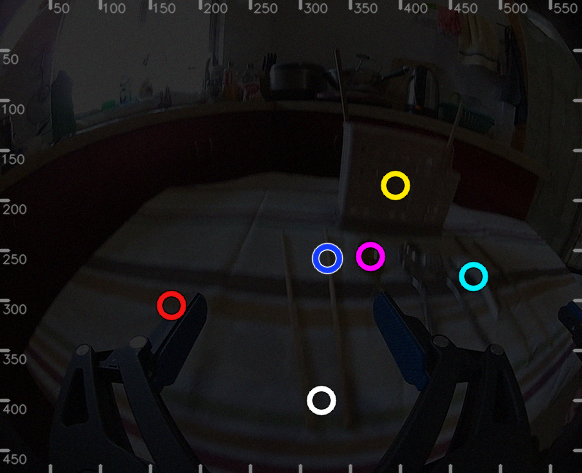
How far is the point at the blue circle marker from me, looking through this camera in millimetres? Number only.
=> 265
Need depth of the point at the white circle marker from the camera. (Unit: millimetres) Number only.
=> 128
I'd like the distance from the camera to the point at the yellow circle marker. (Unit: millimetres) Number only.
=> 272
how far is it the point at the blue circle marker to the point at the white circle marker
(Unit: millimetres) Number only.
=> 166
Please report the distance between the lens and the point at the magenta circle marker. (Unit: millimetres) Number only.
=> 245
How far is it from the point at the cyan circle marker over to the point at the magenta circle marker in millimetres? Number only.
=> 151
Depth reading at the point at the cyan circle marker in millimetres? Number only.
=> 215
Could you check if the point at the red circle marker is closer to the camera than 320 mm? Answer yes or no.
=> Yes.
